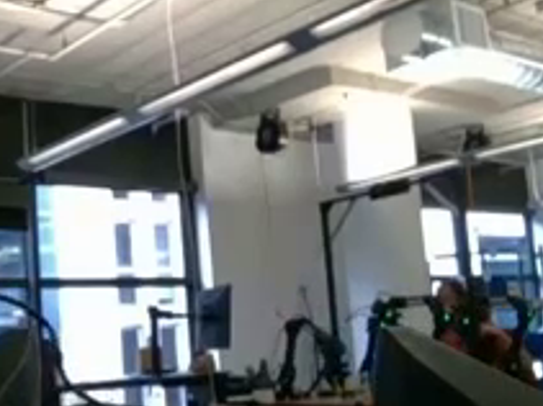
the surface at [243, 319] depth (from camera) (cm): 473
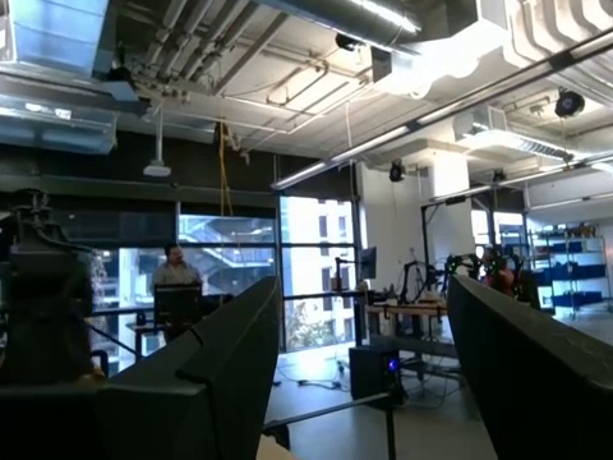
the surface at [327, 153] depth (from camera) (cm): 481
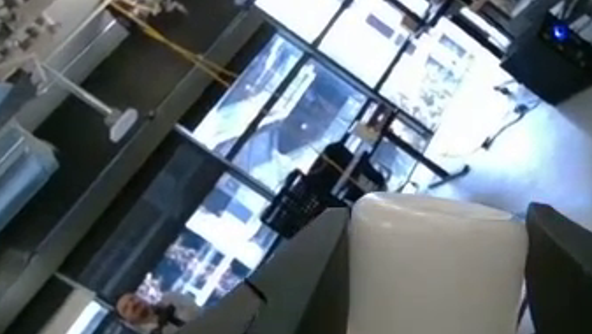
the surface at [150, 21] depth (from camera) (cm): 490
